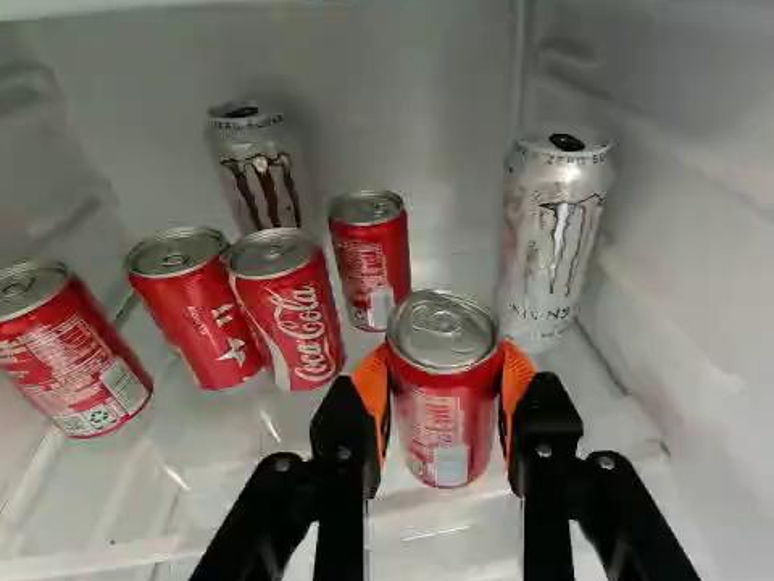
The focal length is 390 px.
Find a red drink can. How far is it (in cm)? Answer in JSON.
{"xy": [176, 268], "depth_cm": 21.8}
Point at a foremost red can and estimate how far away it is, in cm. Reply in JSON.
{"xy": [445, 357], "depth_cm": 16.5}
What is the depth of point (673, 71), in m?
0.189
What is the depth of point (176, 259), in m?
0.225
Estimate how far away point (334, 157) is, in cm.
36.9
